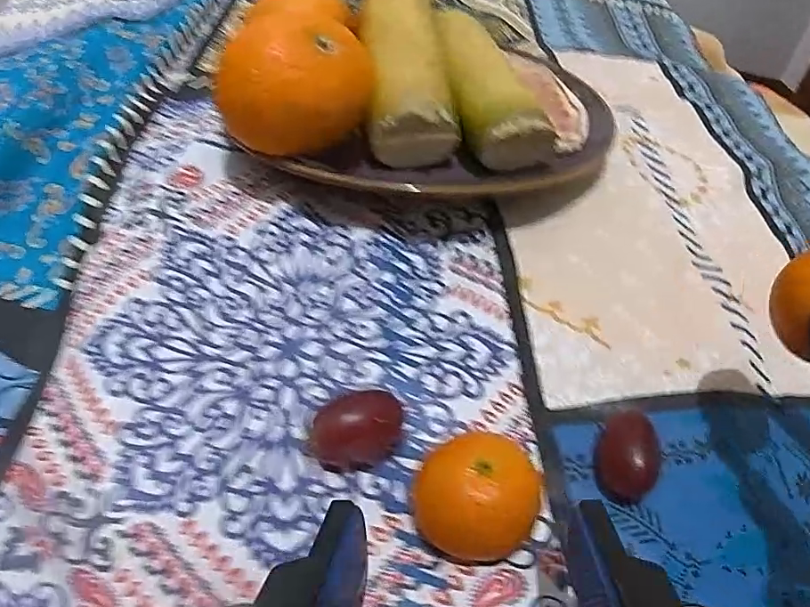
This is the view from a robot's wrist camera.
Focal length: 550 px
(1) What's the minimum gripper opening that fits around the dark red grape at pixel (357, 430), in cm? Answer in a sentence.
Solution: To grasp the dark red grape at pixel (357, 430), the gripper must open about 2.5 centimetres.
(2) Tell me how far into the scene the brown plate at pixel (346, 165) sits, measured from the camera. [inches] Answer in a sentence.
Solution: The distance from the camera to the brown plate at pixel (346, 165) is 8.0 inches.
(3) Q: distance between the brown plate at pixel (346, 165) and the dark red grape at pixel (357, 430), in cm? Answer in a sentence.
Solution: The estimated distance from the dark red grape at pixel (357, 430) to the brown plate at pixel (346, 165) is 11.5 centimetres.
